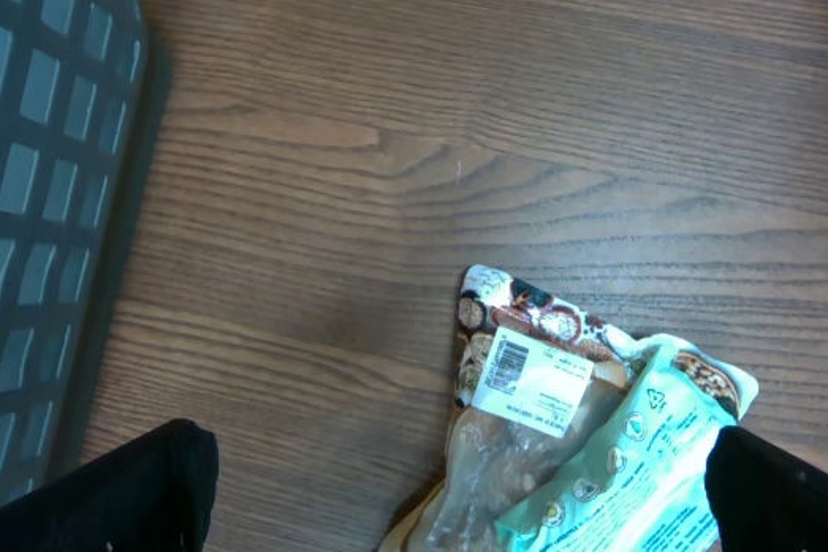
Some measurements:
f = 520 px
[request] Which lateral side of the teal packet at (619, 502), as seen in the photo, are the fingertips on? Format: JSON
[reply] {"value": "left"}
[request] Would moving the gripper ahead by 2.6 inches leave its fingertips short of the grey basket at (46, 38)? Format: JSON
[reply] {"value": true}
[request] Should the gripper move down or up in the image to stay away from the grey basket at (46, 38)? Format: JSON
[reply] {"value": "down"}
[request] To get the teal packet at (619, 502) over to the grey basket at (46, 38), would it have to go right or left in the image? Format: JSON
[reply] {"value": "left"}
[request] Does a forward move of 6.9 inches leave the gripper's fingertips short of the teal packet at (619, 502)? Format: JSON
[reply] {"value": false}
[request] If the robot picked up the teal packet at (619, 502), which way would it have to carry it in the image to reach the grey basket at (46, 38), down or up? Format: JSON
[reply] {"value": "up"}
